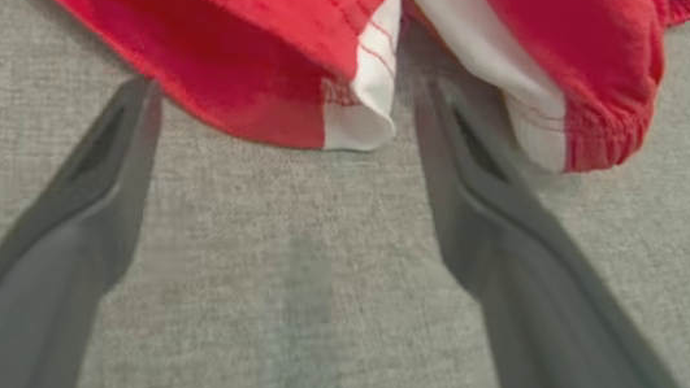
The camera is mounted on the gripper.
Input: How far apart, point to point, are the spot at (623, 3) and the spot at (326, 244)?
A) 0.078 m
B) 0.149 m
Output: A)
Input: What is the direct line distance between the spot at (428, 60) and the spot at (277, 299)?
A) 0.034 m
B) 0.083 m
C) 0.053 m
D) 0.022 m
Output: B)
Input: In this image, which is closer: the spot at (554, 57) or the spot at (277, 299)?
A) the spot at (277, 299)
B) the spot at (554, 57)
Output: A)
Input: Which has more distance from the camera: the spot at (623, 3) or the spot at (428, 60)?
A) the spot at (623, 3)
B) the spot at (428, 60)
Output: B)
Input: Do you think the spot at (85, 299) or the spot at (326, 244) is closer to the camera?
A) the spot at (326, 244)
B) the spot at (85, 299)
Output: B)
